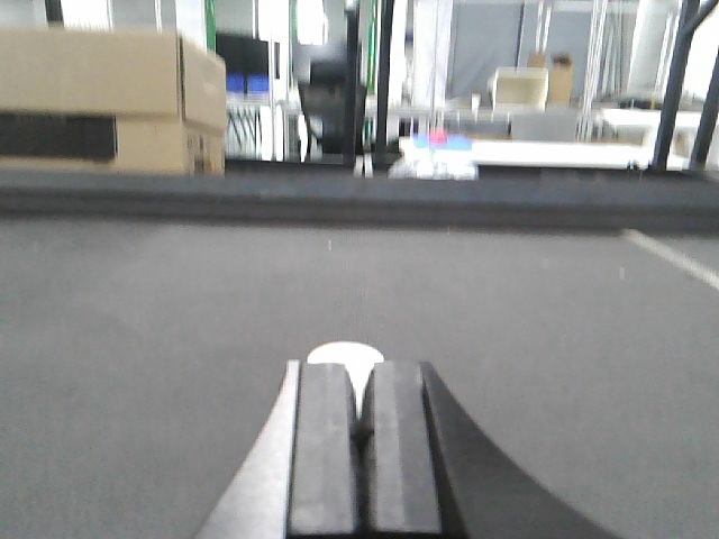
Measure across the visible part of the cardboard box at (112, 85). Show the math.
Actual size ≈ 21.8 cm
Edge pixels: (109, 169), (114, 32)
Size in pixels = sqrt((114 - 109)^2 + (169 - 32)^2) = 137 px
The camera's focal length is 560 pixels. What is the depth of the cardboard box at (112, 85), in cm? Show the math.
Depth = focal length * actual size / size in pixels = 560 * 21.8 / 137 = 89.1 cm
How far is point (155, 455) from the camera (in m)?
0.368
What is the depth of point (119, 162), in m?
0.934
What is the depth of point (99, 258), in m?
0.750
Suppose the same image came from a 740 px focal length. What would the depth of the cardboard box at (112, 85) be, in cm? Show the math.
Depth = focal length * actual size / size in pixels = 740 * 21.8 / 137 = 117.8 cm
